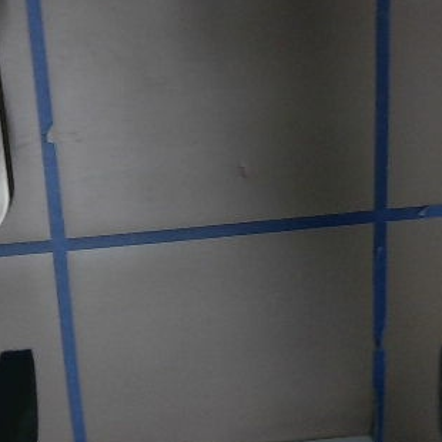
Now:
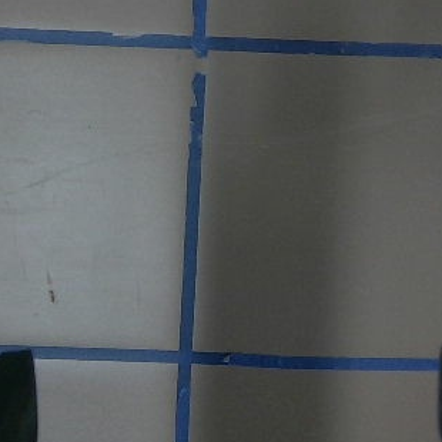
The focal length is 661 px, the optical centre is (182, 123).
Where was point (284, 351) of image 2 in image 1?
out of view
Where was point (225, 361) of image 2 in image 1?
[421, 214]
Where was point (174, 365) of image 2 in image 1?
[369, 225]
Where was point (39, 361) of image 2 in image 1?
[235, 238]
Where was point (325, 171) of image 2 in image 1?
out of view
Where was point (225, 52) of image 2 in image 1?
out of view
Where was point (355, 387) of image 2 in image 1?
out of view
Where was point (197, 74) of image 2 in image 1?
out of view
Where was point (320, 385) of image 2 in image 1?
out of view
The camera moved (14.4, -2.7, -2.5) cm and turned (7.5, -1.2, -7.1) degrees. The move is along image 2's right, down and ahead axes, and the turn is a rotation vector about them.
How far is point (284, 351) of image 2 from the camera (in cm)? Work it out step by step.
In image 1: out of view, so can't triangulate
Depth ≈ 50.5 cm
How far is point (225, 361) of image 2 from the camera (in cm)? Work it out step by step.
In image 1: (421, 214)
Lens distortion: small
Without the rotation = (421, 214) rotated by (-7.5, 1.2, 7.1) degrees = (425, 336)
Disparity in x = 425 − 225 = 200 px
Pixels from centre = 425 − 182 = 243 px
Depth = (focal length × move right − pixels from centre × move ahead) ÷ disparity = (661 × 14.4 − 243 × (-2.5)) ÷ 200 = (9518.4 − (-607.5)) ÷ 200 = 10125.9 ÷ 200 = 50.6 cm
